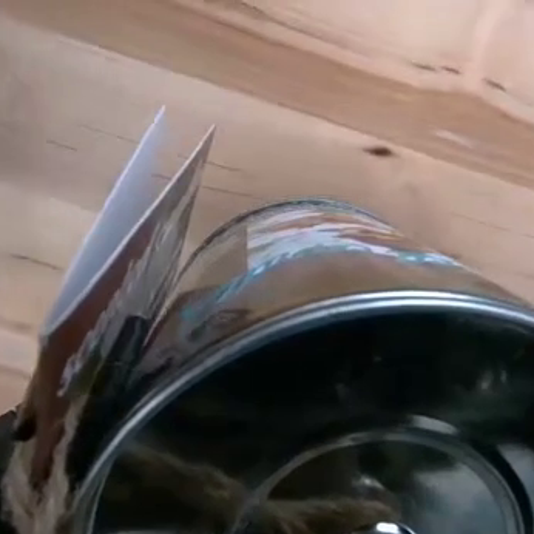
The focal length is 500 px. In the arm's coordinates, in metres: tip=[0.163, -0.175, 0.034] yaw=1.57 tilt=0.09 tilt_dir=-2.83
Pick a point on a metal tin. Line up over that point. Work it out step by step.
Metal tin: pixel (403, 403)
Where the gripper would land: (335, 363)
Gap right in the picture ≈ 0.011 m
Gap up in the picture ≈ 0.003 m
Picture right, in the arm's axes = (cos(yaw), sin(yaw)) = (cos(1.57), sin(1.57)) = (0.001, 1.000)
Picture up, in the arm's axes = (-sin(yaw), cos(yaw)) = (-1.000, 0.001)
Move = gap right · picture right + gap up · picture up = 0.011 · (0.001, 1.000) + 0.003 · (-1.000, 0.001) = (-0.003, 0.011) m
Target = tip + move = (0.163, -0.175) + (-0.003, 0.011) = (0.160, -0.164) m
Distance to move = √((-0.003)² + 0.011²) = 0.011 m
Lined up before moving (within 0.02 m)? 0.011 < 0.02, so yes
